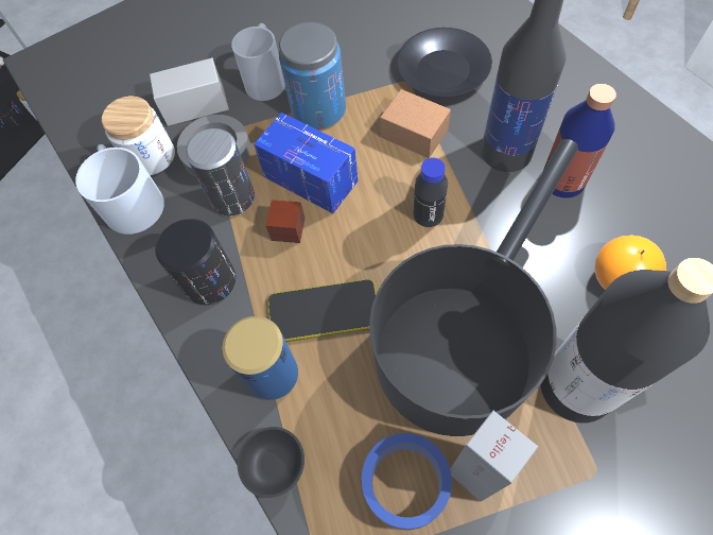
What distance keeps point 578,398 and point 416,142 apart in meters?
0.43

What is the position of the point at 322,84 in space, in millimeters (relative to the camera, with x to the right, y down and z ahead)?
(-49, -259, 812)

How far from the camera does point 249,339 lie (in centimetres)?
62.1

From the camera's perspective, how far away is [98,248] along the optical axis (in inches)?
63.17

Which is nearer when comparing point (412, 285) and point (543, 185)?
point (543, 185)

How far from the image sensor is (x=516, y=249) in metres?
0.66

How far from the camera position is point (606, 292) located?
50.2 cm

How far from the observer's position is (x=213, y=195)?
0.79m

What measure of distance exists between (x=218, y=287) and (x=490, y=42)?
61.0cm

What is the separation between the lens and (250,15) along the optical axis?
102.6 cm

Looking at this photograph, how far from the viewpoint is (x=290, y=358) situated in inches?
26.16

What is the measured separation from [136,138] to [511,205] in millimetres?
539

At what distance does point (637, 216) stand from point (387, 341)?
393mm

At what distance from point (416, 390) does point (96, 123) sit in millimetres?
669

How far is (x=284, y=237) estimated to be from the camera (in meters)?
0.80

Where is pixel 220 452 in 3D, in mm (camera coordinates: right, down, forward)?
(-318, 432, 1337)

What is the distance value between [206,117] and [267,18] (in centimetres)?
25.5

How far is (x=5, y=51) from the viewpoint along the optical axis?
1983 millimetres

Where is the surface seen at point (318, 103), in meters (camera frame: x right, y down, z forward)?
(-0.055, -0.241, 0.843)
